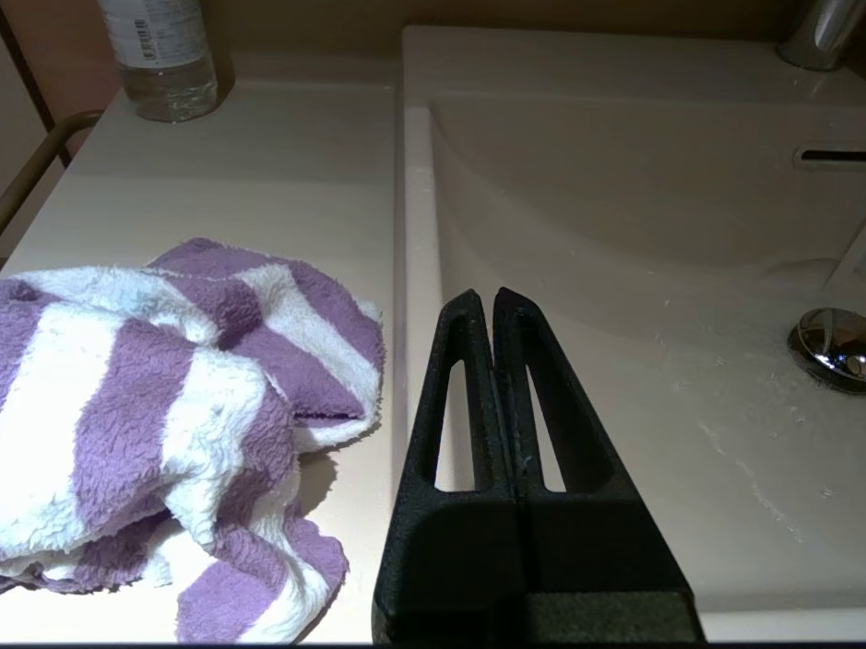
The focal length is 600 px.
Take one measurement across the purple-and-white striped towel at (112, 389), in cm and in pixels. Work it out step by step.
True size: about 12.5 cm
Edges: (108, 588), (116, 266)
Apparent size = sqrt((116 - 108)^2 + (588 - 266)^2) = 322 px
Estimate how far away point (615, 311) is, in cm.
39.5
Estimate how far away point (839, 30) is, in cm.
42.2
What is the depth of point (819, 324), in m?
0.391
